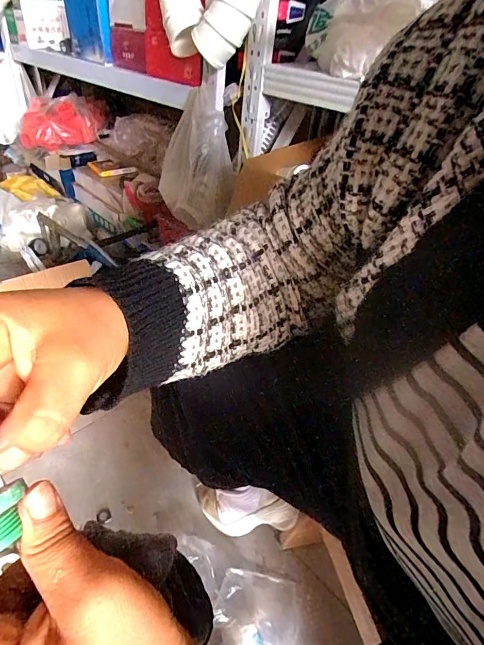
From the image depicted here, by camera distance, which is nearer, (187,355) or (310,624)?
(187,355)

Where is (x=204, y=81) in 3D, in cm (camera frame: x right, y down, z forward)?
(-8.0, -50.0, 79.1)

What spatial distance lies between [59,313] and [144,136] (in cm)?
144.2

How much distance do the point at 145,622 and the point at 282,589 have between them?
1.963 ft

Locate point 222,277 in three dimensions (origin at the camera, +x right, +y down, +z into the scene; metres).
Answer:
(-0.015, -0.032, 0.276)

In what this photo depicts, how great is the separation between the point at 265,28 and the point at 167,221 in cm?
57.5

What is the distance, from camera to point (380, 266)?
21.6 cm

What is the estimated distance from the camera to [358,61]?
2.037ft

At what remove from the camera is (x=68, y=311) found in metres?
0.179

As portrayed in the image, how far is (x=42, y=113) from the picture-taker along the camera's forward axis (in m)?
1.312

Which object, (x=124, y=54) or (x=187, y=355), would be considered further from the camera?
(x=124, y=54)

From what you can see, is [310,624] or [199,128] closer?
[310,624]

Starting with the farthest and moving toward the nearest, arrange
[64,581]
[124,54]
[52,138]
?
[52,138]
[124,54]
[64,581]

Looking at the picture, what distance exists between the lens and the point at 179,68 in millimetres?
856

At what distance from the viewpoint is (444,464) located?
0.666 feet

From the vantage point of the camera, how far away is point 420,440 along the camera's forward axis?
0.704 feet

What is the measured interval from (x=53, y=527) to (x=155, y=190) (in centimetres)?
113.1

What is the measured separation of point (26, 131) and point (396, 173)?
146.5 centimetres

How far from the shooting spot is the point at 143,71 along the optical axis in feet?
3.207

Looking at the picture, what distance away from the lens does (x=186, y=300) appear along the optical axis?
24.5cm

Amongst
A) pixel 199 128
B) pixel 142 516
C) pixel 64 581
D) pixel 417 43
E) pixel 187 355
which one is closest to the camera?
pixel 64 581

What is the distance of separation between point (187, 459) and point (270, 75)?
2.330 feet

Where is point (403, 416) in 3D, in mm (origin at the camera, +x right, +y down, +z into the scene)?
(86, 50, 223)
